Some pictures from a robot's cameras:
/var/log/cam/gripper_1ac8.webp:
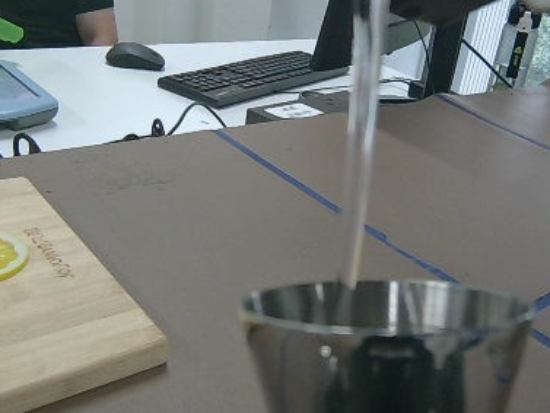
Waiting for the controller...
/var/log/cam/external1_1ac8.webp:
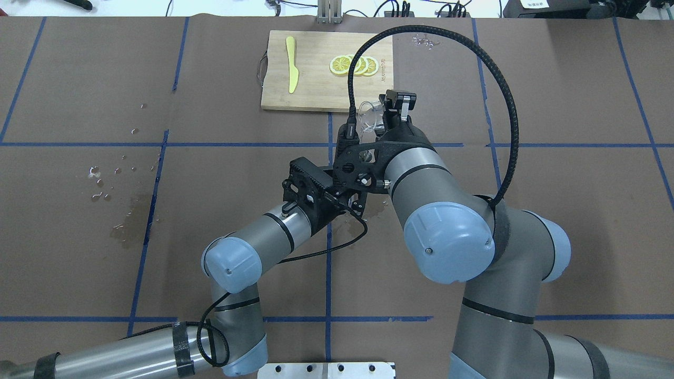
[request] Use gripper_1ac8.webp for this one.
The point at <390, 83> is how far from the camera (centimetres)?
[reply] approximately 140.6 centimeters
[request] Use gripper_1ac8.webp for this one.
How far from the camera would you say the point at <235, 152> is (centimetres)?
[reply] approximately 71.3 centimeters
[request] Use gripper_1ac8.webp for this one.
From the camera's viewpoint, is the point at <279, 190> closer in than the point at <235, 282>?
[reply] no
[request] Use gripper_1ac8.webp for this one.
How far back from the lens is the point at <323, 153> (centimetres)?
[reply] approximately 74.3 centimeters
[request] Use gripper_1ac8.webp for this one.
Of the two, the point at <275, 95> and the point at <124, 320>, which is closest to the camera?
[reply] the point at <124, 320>
